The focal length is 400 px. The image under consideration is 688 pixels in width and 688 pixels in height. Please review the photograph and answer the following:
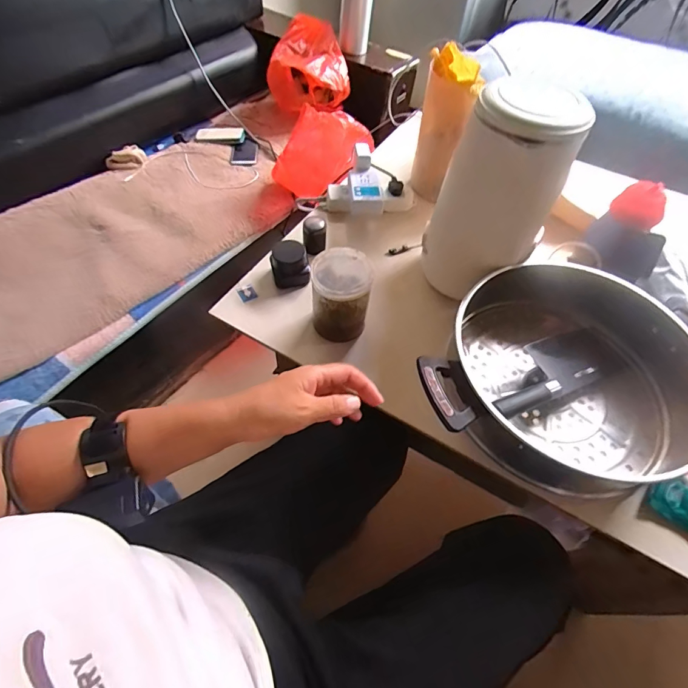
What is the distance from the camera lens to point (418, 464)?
0.85 metres

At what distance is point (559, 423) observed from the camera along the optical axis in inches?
21.76

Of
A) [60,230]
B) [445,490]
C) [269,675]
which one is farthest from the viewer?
[60,230]

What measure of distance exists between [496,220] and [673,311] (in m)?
0.28

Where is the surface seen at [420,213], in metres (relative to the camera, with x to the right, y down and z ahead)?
(0.155, -0.267, 0.795)

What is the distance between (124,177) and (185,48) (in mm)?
474

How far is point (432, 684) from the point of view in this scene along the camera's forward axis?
1.286ft

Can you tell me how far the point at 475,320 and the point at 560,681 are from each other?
0.61 metres

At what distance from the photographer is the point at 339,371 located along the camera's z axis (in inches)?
15.92

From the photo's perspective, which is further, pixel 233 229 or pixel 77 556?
pixel 233 229

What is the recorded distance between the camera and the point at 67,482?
33.8 cm

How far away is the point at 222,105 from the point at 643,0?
5.879 ft

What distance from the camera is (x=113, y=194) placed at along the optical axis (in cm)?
101.3

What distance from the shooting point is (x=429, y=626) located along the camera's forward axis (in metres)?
0.43

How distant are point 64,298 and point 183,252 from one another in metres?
0.27

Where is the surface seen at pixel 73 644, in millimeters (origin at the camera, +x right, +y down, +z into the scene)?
(-142, 157, 212)

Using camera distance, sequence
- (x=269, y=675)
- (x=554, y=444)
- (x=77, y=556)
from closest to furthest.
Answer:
1. (x=77, y=556)
2. (x=269, y=675)
3. (x=554, y=444)

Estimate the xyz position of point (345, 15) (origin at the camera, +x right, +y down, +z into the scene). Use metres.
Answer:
(0.005, -1.084, 1.270)

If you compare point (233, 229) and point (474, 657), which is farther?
point (233, 229)

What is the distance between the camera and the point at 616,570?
68.5 cm

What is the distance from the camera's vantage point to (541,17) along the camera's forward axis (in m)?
1.78

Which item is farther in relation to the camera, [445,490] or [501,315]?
[445,490]

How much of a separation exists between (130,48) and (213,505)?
48.38 inches
